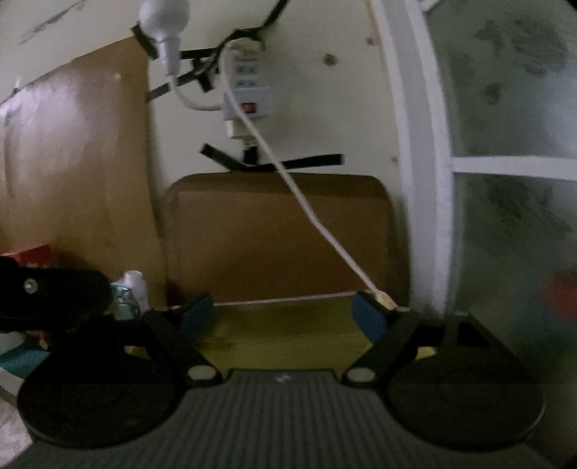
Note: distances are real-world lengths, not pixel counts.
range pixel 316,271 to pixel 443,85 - 34.2 cm
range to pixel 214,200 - 37.1 cm
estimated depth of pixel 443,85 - 30.3 cm
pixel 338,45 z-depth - 37.0 cm
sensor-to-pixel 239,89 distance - 31.6 cm
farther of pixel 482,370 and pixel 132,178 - Pixel 132,178
